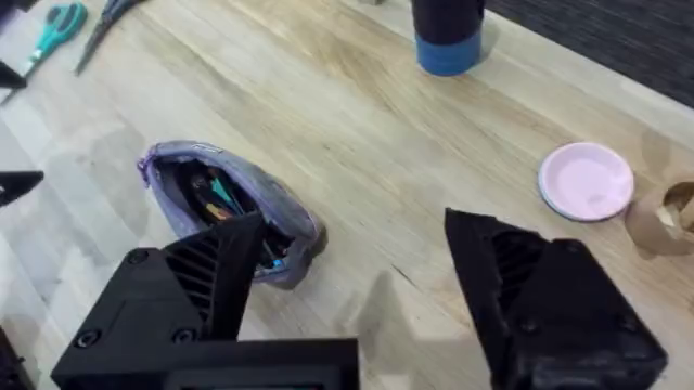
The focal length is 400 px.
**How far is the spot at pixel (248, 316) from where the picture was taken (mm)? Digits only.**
431

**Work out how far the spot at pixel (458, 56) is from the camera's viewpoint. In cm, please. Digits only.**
44

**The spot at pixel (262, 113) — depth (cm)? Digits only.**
51

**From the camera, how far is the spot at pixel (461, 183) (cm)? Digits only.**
43

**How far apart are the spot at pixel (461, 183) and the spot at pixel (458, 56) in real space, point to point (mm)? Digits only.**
142

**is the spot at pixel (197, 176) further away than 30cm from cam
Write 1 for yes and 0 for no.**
1

